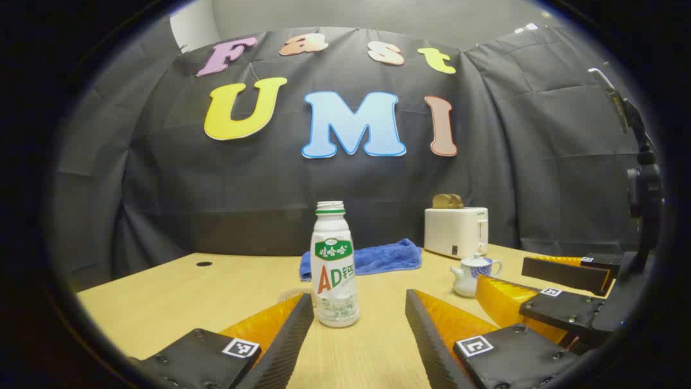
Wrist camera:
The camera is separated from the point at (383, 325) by 252 mm.
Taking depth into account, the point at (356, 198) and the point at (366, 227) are 121 mm apart.
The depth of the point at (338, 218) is 265 mm.
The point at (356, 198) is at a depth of 705 mm.
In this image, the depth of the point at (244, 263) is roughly 588 mm.
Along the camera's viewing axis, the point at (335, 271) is 250 mm out.
